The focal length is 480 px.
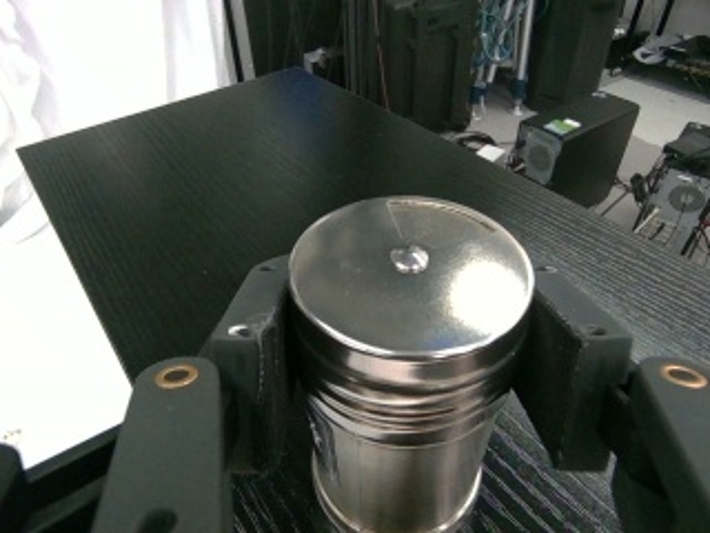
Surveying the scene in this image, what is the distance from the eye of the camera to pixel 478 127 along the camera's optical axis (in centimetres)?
225.3

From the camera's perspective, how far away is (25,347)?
0.455 meters

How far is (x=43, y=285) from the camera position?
1.705 feet

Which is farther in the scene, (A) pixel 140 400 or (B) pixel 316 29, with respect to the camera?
(B) pixel 316 29

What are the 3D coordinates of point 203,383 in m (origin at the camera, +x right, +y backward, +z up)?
(-0.020, -0.064, -0.015)

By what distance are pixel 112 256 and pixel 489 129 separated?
224.6 centimetres

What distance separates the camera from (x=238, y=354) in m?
0.067

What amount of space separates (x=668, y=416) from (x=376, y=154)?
22.7cm

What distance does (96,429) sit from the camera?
1.271 feet

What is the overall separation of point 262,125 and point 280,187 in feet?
0.239

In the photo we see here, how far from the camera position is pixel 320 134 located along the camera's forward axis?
28.8cm

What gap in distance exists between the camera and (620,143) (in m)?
1.613

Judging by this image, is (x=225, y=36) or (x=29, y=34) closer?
(x=29, y=34)

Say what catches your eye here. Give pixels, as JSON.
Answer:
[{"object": "metal tin", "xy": [407, 334]}]

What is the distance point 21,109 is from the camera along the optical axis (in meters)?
1.450

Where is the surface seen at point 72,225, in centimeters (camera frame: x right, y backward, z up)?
(-13.3, -22.6, 1.9)

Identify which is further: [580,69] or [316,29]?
[580,69]

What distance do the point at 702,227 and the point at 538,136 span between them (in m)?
0.536
